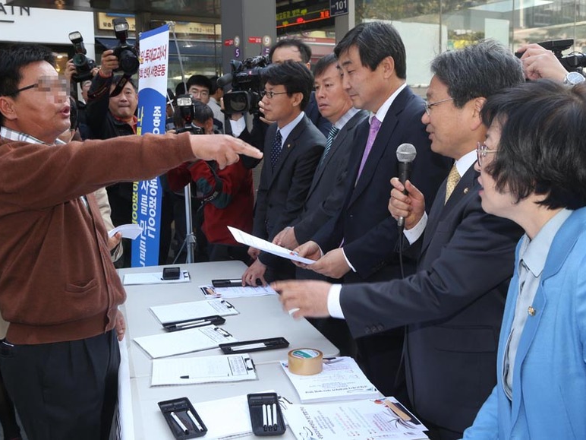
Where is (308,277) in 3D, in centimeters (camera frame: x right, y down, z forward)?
(8, 29, 293)

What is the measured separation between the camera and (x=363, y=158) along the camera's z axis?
2467mm

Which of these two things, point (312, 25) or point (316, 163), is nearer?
point (316, 163)

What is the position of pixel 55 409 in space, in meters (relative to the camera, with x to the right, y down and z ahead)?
(-0.73, 0.58, 1.73)

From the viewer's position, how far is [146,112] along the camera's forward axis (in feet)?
13.2

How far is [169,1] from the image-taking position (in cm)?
797

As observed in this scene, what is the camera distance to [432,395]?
5.54ft

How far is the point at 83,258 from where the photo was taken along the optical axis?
1709 mm

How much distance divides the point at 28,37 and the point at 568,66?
9.12 meters

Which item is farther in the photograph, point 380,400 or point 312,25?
point 312,25

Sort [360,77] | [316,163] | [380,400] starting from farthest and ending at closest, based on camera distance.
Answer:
[316,163] > [360,77] > [380,400]

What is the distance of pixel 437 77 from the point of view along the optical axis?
1864 millimetres

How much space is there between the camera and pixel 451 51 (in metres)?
1.87

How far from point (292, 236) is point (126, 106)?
2.31 metres

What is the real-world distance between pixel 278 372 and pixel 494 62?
1.16 meters

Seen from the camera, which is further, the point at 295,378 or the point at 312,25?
the point at 312,25

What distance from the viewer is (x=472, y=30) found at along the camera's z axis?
27.1ft

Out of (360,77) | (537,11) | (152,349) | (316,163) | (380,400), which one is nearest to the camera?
(380,400)

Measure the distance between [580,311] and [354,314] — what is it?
66cm

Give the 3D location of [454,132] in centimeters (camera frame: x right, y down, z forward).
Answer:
(50, -27, 182)

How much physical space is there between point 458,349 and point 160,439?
0.85 m

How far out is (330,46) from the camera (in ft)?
28.5

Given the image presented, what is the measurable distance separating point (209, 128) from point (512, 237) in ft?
11.0
